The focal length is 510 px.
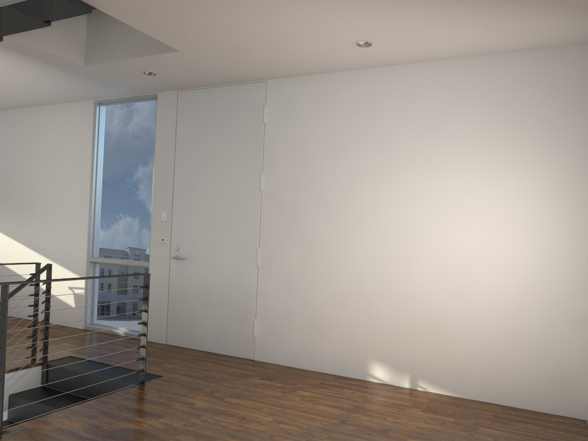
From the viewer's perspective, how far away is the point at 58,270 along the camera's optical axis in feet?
16.6

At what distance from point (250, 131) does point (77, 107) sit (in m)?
2.03

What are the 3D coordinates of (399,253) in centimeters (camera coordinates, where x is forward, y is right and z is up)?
(348, 72, -13)

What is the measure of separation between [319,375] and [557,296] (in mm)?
1641

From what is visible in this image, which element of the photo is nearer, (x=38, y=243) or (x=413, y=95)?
(x=413, y=95)

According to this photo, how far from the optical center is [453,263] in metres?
3.31

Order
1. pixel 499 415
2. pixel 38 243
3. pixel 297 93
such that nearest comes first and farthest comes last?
1. pixel 499 415
2. pixel 297 93
3. pixel 38 243

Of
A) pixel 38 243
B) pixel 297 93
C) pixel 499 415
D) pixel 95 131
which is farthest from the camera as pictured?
pixel 38 243

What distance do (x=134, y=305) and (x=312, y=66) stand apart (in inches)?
106

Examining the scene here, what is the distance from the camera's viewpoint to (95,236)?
4.92 metres

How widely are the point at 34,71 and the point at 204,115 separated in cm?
136

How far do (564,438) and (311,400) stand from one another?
54.0 inches

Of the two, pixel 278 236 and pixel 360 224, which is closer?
pixel 360 224

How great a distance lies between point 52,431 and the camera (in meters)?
2.44

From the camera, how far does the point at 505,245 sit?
10.4 feet

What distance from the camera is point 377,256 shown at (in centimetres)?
355

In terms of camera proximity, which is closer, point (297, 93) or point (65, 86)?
point (297, 93)

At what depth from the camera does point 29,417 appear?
3.33 m

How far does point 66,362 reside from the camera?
3688 mm

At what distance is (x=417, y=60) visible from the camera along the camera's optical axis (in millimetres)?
3398

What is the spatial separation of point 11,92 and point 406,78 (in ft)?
11.9

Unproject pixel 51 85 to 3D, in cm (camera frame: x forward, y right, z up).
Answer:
(443, -211, 129)

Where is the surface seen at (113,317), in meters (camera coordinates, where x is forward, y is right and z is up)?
(4.82, -1.70, -0.80)
